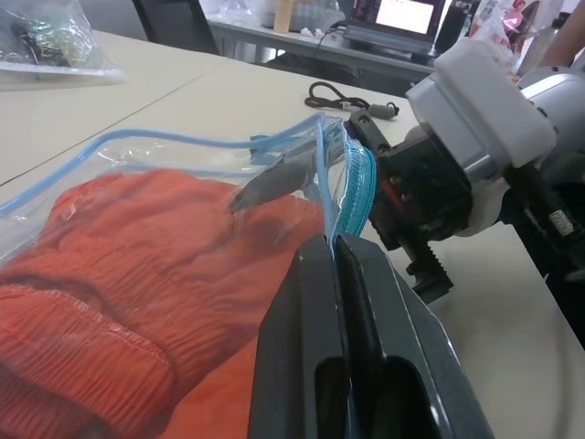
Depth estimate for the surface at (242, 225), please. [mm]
~154mm

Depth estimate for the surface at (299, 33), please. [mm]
~1244mm

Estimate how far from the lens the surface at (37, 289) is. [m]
~0.127m

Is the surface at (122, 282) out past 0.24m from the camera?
no

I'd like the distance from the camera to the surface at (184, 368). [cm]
~11.5cm

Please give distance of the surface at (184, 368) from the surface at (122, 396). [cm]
~1.9cm

